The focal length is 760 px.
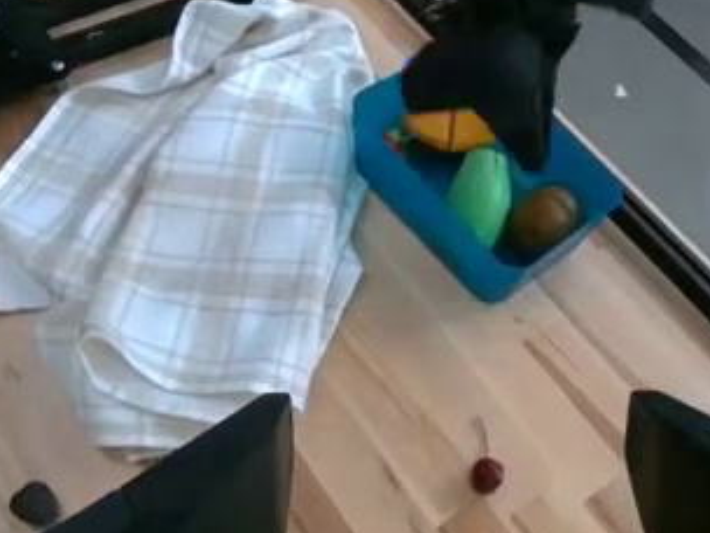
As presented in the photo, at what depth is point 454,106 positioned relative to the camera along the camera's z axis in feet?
1.180

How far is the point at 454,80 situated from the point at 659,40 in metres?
2.048

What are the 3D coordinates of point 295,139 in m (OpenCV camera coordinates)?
(-0.044, -0.097, 0.585)

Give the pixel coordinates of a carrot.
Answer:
(449,129)

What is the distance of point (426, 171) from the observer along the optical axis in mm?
616

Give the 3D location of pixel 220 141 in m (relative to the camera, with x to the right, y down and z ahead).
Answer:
(-0.100, -0.094, 0.580)

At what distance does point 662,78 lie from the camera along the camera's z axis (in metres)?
2.054

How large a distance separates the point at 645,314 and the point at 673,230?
0.077 m

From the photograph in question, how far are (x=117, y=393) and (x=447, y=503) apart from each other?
21.8 centimetres

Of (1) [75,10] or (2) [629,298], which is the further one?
(1) [75,10]

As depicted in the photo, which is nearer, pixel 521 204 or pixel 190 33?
pixel 521 204

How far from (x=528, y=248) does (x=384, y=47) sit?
0.251 meters

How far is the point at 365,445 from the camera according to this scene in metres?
0.497

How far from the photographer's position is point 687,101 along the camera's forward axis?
2.011 m

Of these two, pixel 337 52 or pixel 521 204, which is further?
pixel 337 52

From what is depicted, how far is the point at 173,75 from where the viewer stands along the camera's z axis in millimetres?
625

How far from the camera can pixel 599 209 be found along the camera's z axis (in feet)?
1.827

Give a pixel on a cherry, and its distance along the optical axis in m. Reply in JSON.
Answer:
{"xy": [489, 473], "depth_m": 0.473}

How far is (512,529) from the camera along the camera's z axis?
0.475 metres
